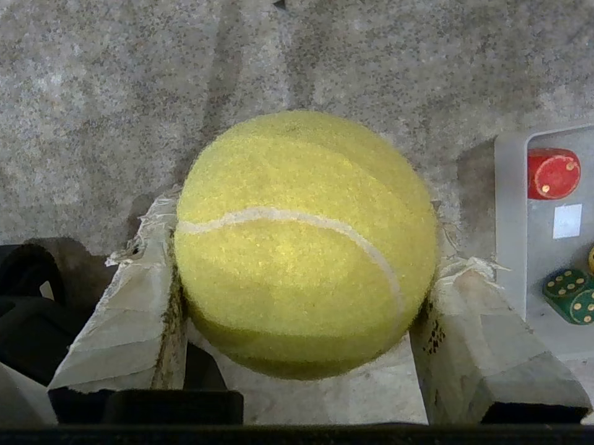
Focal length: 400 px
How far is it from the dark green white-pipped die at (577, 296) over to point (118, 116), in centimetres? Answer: 57.0 centimetres
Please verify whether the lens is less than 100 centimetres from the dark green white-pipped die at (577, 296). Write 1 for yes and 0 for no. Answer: 1
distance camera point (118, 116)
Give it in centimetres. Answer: 45.2 centimetres
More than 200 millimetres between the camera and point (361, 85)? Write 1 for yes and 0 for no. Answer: 1
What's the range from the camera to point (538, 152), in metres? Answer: 0.454 metres
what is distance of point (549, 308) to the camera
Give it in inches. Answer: 21.2 inches
